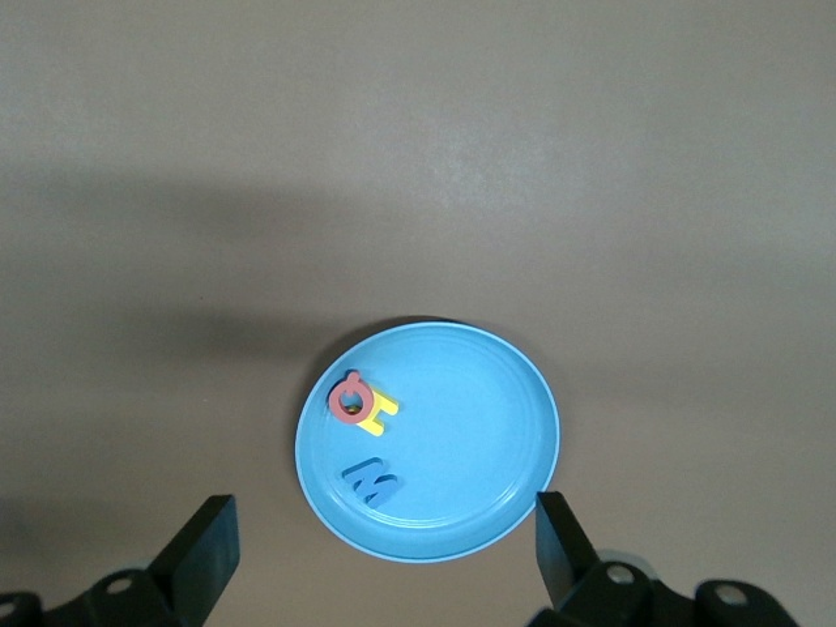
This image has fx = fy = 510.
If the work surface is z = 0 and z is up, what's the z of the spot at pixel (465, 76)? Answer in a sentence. Its height is 0 inches.
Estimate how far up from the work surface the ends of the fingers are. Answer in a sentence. I'd estimate 8 inches.
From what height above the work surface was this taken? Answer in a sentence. It's 14 inches up.
